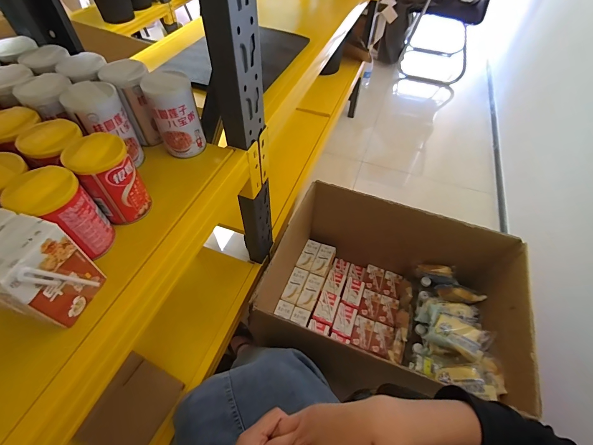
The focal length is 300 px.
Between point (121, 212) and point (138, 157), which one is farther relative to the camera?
point (138, 157)

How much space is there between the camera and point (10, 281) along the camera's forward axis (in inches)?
9.31

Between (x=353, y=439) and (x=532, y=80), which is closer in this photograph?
(x=353, y=439)

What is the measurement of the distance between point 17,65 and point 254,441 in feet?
1.88

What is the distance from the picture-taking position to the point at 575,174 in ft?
4.02

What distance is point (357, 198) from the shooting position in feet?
2.99

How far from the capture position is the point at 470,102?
80.70 inches

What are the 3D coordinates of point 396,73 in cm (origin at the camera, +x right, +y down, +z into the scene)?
(75.0, -111.8, 222.1)

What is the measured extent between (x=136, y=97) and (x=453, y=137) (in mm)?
2332

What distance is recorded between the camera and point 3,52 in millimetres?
441

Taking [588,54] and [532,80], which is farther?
[532,80]

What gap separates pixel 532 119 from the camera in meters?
1.39

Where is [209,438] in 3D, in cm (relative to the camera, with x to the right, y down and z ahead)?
(-13.8, 34.0, 46.6)

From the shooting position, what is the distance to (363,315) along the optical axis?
3.314ft

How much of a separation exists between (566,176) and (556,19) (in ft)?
2.32

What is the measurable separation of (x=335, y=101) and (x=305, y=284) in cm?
99.6

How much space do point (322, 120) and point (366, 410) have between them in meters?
1.07

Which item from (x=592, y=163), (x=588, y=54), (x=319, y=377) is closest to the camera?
(x=319, y=377)

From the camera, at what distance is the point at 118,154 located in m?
0.34

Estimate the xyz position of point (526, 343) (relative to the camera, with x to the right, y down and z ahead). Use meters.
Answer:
(0.504, 0.266, 0.646)

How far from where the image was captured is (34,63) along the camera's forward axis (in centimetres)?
42.6

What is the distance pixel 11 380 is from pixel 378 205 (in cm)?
90.2

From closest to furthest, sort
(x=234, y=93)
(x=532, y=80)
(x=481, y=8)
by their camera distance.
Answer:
(x=234, y=93)
(x=532, y=80)
(x=481, y=8)
